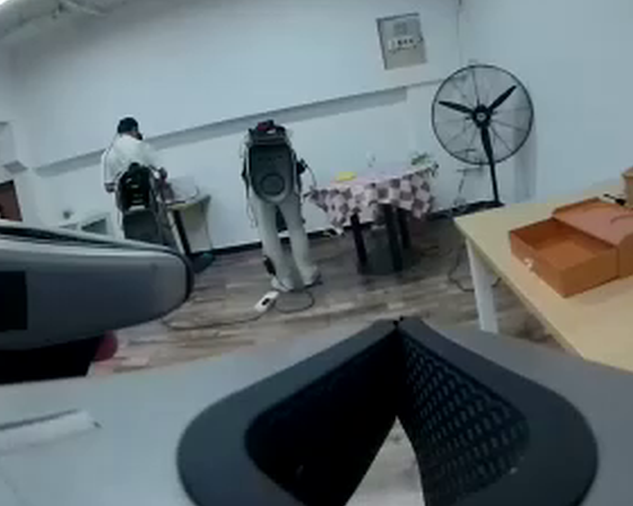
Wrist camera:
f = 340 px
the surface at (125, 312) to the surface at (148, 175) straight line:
2.78 m
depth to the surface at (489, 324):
1.12 m
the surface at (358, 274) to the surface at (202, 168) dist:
2.14 m
